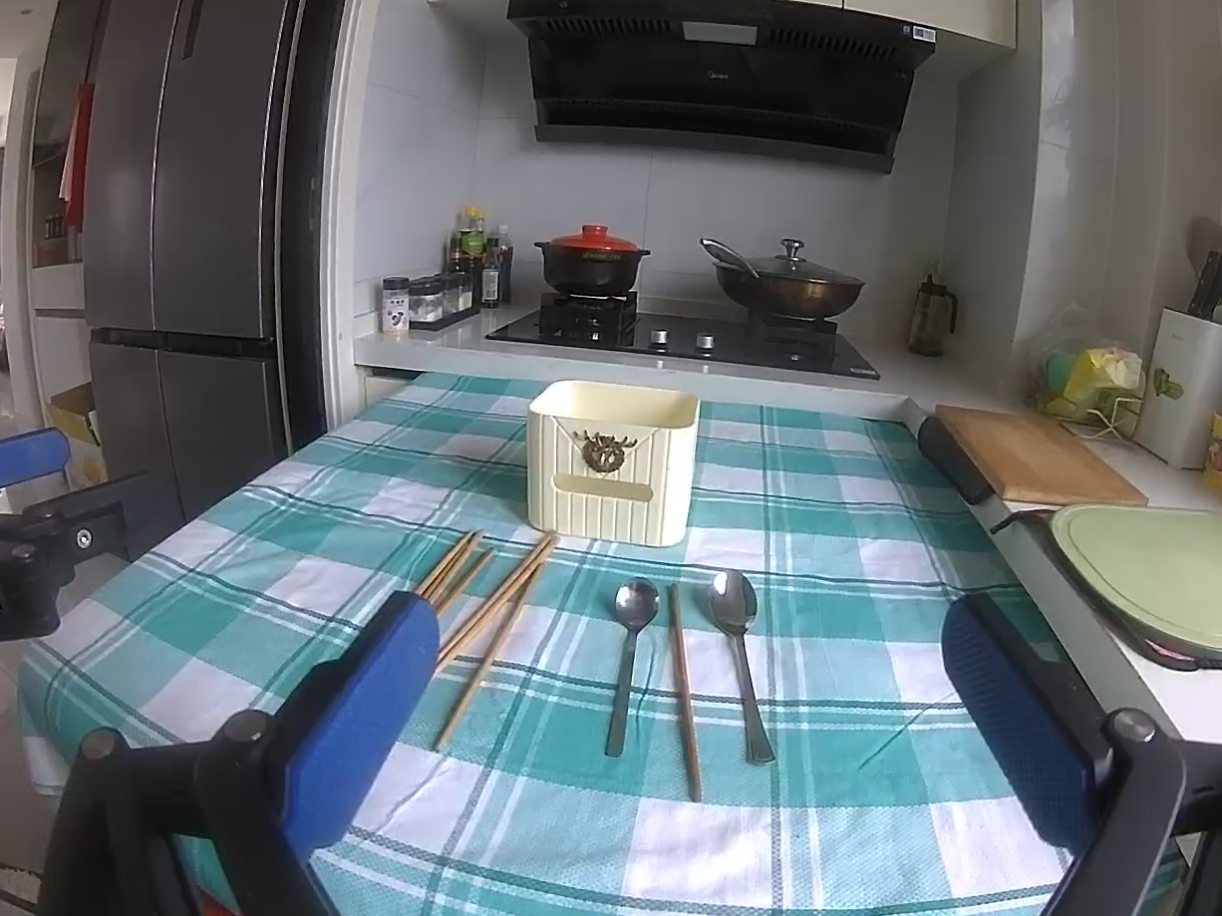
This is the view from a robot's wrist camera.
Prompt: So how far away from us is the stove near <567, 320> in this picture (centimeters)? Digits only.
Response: 125.8

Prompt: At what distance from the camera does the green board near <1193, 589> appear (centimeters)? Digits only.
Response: 40.5

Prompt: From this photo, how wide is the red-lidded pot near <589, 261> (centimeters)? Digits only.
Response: 20.7

